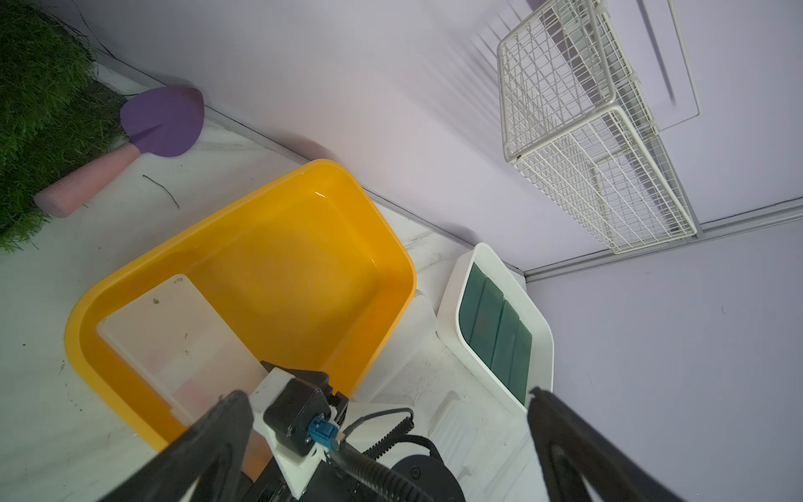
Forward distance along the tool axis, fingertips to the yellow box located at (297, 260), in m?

0.306

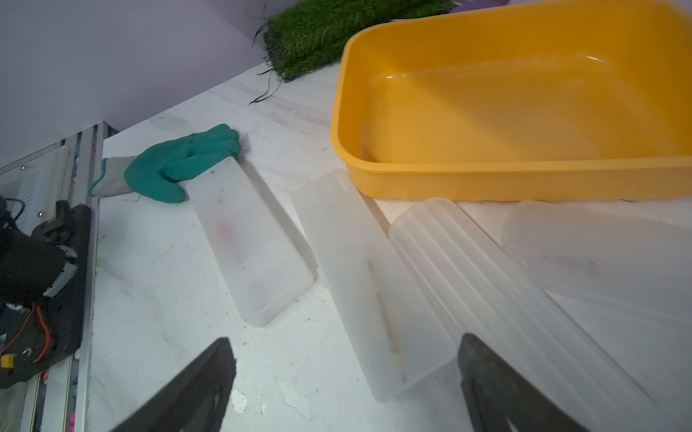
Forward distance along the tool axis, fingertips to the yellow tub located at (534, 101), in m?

0.282

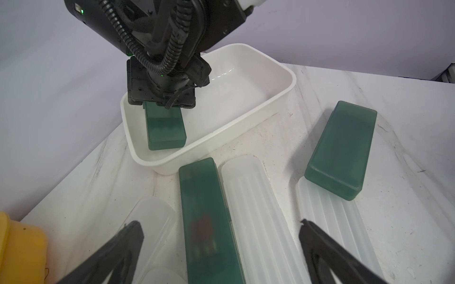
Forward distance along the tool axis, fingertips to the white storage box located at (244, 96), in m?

0.367

